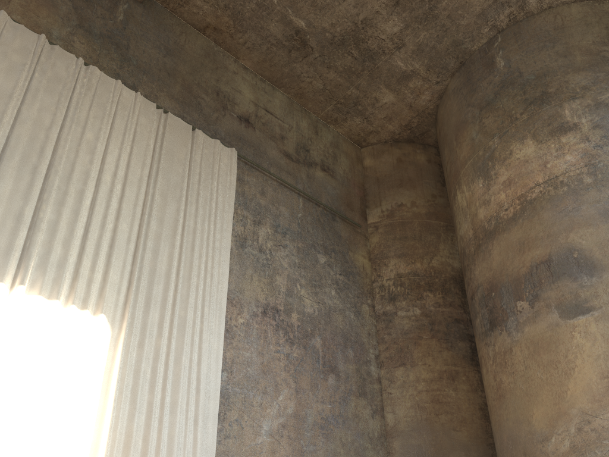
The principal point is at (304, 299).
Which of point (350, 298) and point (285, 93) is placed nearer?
point (350, 298)

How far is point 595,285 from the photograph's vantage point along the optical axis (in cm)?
787

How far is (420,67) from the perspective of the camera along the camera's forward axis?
11.8 m

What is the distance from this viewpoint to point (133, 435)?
6.57m

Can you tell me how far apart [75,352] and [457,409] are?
7.11 m

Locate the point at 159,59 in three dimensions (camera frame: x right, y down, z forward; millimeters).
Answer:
(-2738, -4535, 9881)

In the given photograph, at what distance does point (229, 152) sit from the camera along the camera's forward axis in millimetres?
9970

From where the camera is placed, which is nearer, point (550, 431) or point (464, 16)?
point (550, 431)

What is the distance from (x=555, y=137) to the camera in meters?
9.29

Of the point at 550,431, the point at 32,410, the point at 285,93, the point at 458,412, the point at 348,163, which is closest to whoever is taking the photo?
the point at 32,410

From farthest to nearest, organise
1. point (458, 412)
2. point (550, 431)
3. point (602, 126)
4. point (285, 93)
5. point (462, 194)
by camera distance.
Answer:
point (285, 93) > point (462, 194) > point (458, 412) > point (602, 126) > point (550, 431)

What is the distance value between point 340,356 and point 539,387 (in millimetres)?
3616

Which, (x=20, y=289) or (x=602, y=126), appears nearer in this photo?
(x=20, y=289)

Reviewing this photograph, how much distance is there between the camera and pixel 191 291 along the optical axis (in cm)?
807

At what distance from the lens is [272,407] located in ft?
28.0

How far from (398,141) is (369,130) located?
0.90m

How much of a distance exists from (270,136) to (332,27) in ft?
8.43

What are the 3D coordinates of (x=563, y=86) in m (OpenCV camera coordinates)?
(4.79, -3.93, 9.67)

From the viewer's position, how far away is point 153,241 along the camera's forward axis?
798 centimetres

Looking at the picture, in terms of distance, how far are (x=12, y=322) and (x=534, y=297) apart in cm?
758

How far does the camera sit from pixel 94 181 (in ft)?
25.2

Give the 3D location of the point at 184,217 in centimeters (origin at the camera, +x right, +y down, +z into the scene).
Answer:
(-196, -134, 855)

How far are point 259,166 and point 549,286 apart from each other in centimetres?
583
